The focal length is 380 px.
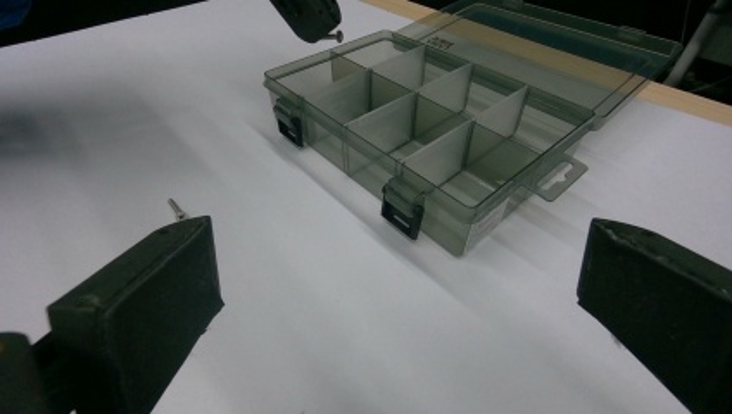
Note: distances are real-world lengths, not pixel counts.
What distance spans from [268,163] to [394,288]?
13.6 cm

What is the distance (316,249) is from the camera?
0.216m

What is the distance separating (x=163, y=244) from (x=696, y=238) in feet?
0.895

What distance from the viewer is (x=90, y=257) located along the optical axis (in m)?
0.214

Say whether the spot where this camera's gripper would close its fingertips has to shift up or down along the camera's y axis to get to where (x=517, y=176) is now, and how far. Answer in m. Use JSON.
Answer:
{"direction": "up", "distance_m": 0.022}

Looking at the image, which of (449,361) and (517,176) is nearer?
(449,361)

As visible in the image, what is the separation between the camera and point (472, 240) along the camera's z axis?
204 mm

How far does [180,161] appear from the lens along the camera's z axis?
275 millimetres

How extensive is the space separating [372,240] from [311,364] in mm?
77

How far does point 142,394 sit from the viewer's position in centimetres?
6.2

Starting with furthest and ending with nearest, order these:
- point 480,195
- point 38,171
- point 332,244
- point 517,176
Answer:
point 38,171 > point 480,195 > point 332,244 > point 517,176

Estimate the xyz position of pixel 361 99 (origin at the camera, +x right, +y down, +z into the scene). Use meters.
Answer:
(-0.003, -0.084, 0.295)

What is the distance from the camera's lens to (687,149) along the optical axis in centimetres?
27.4

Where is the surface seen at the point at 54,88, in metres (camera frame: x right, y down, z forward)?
(-0.296, -0.112, 0.355)

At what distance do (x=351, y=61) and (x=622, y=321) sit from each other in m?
0.265

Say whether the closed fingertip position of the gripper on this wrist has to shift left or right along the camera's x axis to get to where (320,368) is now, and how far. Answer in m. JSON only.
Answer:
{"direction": "left", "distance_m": 0.029}

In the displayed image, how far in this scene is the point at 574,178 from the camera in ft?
0.672

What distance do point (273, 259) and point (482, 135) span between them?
14.5cm

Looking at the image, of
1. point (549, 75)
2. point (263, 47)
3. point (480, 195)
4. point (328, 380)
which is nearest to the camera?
point (328, 380)

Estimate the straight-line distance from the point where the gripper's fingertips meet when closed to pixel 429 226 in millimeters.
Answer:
103

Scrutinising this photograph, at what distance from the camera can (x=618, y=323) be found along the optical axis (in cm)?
7.8

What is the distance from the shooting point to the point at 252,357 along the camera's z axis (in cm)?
17.2

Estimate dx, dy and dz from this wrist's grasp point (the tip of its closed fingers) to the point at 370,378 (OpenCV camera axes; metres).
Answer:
(-0.007, 0.070, 0.053)

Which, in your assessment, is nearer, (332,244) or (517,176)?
(517,176)

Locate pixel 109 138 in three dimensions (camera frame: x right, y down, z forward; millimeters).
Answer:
(-203, -54, 296)

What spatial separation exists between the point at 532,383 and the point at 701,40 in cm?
156.2

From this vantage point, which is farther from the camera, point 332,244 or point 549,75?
point 549,75
